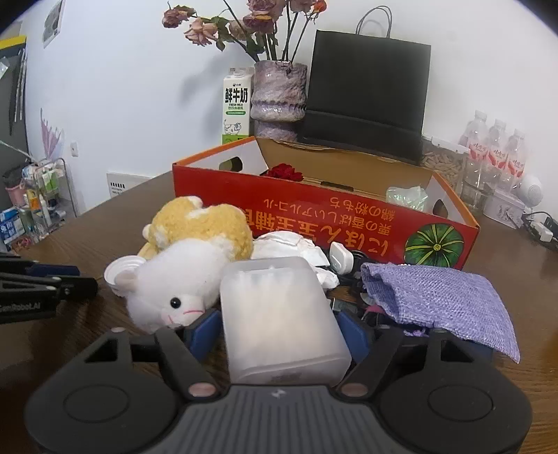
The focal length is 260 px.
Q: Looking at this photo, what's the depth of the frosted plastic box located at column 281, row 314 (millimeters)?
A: Somewhere near 129mm.
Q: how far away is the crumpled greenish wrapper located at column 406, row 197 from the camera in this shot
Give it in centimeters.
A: Maybe 29.4cm.
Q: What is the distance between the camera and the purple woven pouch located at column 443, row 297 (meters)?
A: The purple woven pouch located at column 443, row 297 sits about 0.131m away.
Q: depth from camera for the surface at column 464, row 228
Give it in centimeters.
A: It's 19.1cm away.
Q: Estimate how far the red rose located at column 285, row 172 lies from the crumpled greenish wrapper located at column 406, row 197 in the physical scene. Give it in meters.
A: Somewhere around 0.190m.
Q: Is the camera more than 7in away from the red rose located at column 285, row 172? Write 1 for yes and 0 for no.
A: 1
